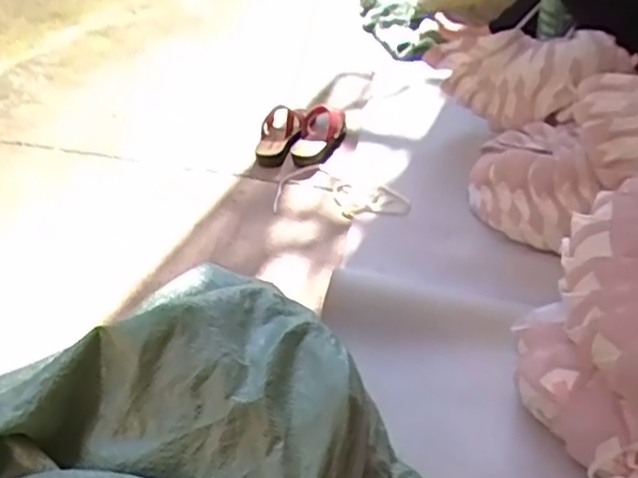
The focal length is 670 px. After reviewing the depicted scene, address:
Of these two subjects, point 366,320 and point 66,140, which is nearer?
point 366,320

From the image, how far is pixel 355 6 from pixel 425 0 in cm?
29.8

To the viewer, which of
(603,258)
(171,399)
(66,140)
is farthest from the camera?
(66,140)

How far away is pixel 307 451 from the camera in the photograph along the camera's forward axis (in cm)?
60.7

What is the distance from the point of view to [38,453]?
1.810ft

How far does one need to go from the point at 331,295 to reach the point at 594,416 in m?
0.45

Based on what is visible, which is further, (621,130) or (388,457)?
(621,130)

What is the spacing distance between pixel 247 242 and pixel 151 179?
513 millimetres

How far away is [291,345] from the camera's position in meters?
0.67

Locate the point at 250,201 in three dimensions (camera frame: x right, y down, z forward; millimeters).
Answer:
(-150, -81, 1456)

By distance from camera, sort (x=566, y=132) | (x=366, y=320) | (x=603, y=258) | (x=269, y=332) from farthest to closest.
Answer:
(x=566, y=132) > (x=366, y=320) > (x=603, y=258) > (x=269, y=332)

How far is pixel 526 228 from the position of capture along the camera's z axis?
120.8 cm

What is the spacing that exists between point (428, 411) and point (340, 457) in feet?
0.98

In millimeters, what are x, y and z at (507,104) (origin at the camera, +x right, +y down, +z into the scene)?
(448, -319, 1581)

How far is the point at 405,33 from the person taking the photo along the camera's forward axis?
2.43 meters

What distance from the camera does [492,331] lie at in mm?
1052

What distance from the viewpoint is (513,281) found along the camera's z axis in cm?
112.9

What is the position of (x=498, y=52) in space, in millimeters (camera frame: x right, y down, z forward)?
(431, -449, 1601)

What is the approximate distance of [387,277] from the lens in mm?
1194

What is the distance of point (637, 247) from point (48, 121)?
1.59 metres

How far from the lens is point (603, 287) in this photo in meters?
0.75

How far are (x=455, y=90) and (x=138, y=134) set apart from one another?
2.676ft

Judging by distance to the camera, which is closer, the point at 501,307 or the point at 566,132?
the point at 501,307
